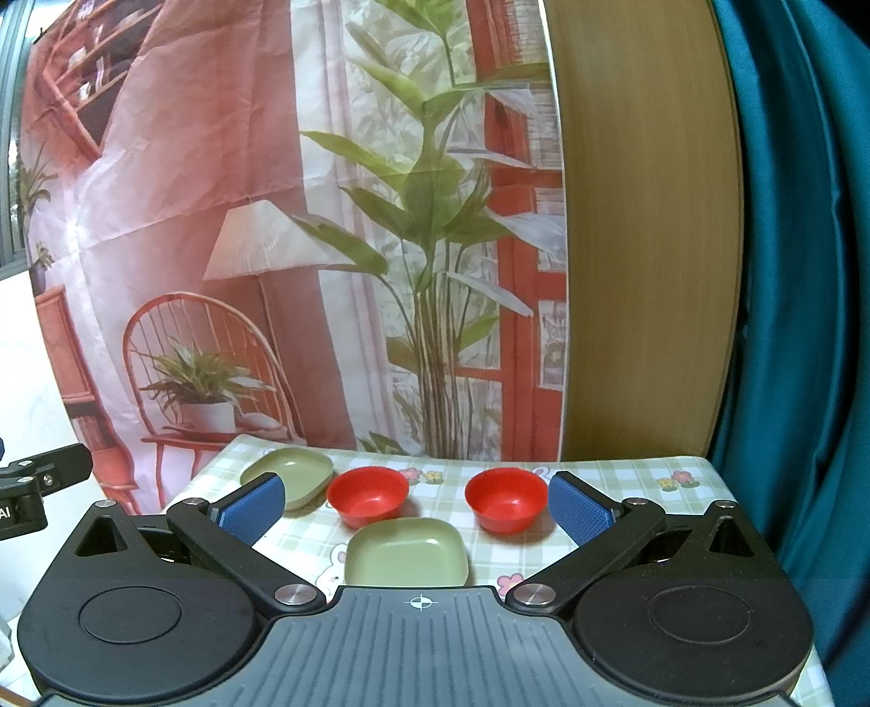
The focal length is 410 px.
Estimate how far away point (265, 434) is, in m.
0.84
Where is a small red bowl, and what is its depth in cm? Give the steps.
Position in the image: (367, 494)
Opposite edges: (332, 505), (408, 483)
Apparent size = √((408 - 332)² + (505 - 483)²) = 79 px
Actual size ≈ 11.6 cm
Depth = focal length × actual size / apparent size = 410 × 11.6 / 79 = 60.2 cm
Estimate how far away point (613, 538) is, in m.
0.07
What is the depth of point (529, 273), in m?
0.58
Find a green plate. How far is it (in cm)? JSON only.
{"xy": [403, 551], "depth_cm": 50.3}
